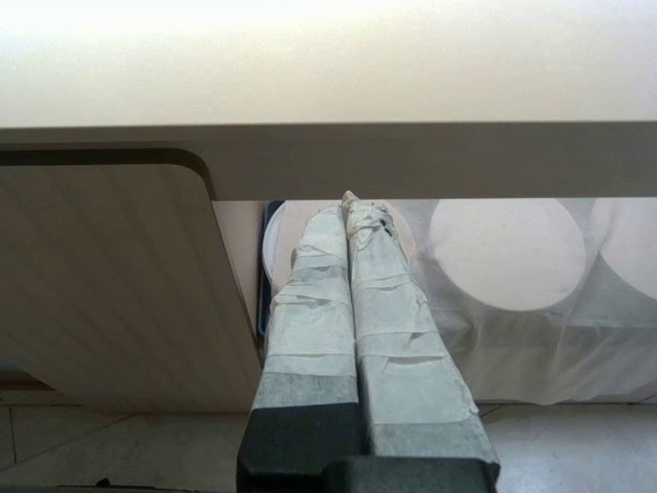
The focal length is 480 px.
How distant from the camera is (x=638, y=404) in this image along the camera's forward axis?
1102mm

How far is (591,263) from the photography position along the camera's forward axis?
2.434ft

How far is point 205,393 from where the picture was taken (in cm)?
90.3

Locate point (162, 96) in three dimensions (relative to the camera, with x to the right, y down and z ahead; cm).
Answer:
(-11.7, -10.5, 32.5)

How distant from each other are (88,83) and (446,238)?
56.5cm

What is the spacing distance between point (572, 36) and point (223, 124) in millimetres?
277

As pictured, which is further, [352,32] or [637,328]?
[637,328]

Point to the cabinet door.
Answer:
(38, 272)

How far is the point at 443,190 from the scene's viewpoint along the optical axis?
0.40 metres

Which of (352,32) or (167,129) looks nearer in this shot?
(167,129)

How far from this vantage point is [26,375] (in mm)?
1014

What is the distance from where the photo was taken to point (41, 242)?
429 mm

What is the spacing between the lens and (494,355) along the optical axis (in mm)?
765

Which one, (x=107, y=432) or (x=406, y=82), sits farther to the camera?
(x=107, y=432)

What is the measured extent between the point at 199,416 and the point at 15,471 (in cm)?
41.4

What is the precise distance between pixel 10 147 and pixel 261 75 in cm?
19.5

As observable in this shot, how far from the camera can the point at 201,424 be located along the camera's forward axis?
1063 millimetres

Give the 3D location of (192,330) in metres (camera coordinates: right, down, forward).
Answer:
(-0.184, 0.114, 0.628)
